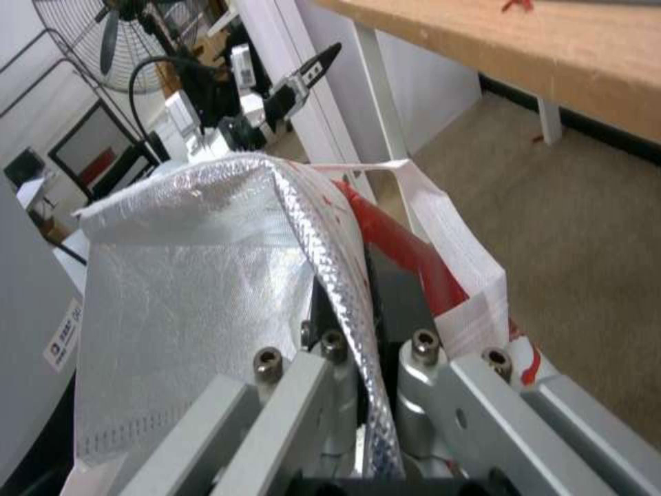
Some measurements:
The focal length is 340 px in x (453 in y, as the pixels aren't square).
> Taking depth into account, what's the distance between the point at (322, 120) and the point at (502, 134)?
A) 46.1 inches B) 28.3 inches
B
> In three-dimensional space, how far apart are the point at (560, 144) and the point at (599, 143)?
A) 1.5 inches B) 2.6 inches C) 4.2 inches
C
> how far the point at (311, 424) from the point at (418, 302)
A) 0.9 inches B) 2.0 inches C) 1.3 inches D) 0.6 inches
B
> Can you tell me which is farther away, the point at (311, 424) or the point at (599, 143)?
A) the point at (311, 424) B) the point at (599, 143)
B
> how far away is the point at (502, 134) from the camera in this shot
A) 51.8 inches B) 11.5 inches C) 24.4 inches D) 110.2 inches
A
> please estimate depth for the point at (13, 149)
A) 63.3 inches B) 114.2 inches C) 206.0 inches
B
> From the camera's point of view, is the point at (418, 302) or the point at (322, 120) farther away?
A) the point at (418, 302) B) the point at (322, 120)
B
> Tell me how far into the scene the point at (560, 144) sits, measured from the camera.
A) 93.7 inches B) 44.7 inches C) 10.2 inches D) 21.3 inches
B
